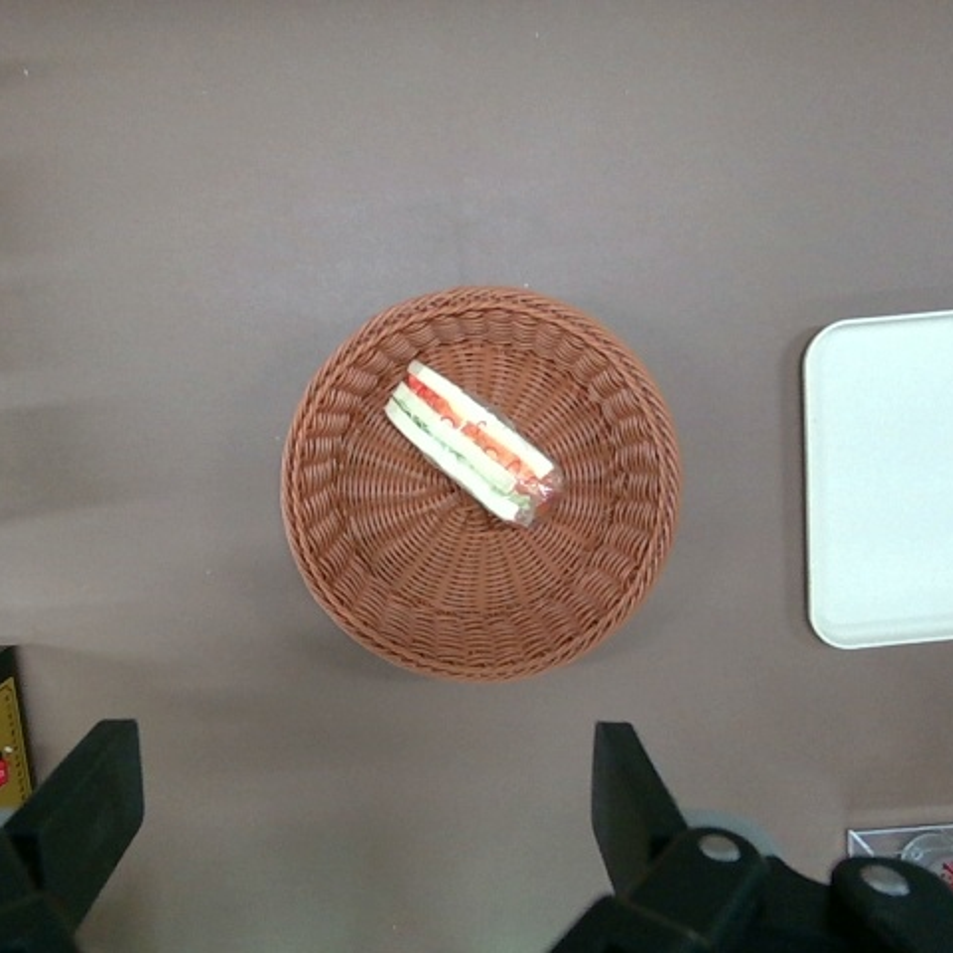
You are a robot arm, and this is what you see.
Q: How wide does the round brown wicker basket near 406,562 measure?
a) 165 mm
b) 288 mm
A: b
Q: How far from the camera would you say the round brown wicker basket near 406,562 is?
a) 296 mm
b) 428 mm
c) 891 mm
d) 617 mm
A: d
